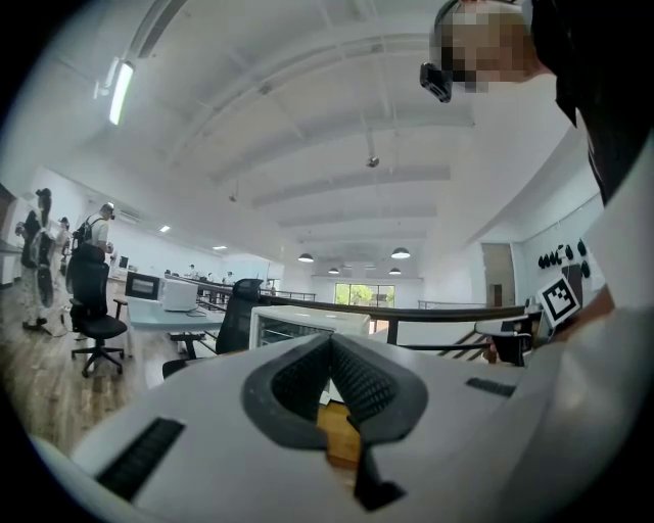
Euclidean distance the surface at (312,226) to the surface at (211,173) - 3.43 meters
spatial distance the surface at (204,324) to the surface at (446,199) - 5.11 meters
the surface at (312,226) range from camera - 5.30 meters
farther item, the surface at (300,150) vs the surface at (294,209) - The surface at (294,209)
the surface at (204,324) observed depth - 0.93 meters
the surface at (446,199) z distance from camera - 3.31 meters
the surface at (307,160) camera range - 2.85 meters
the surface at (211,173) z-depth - 2.89 meters
